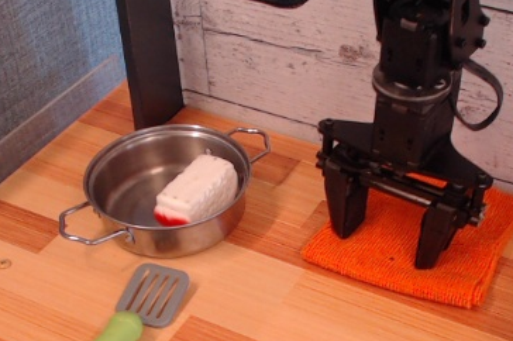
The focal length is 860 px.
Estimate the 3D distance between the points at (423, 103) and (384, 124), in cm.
3.1
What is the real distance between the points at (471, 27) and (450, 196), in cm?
8.9
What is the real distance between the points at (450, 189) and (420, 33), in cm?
9.2
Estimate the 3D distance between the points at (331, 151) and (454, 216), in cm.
8.2
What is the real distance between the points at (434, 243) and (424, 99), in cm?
8.6
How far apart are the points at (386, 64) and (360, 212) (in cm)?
11.6
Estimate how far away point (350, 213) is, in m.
0.505
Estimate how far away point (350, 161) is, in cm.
48.4
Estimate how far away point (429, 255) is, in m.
0.480
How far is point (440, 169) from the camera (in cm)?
45.4
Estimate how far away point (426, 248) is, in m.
0.478
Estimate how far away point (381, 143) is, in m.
0.453
